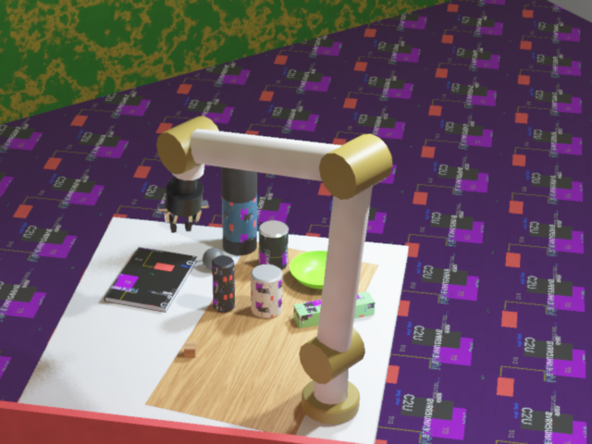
Distance (the bottle at (239, 211), point (143, 252)): 0.3 m
distance from the can at (223, 283) to the book at (151, 279): 0.2 m
range to the can at (223, 283): 3.3 m
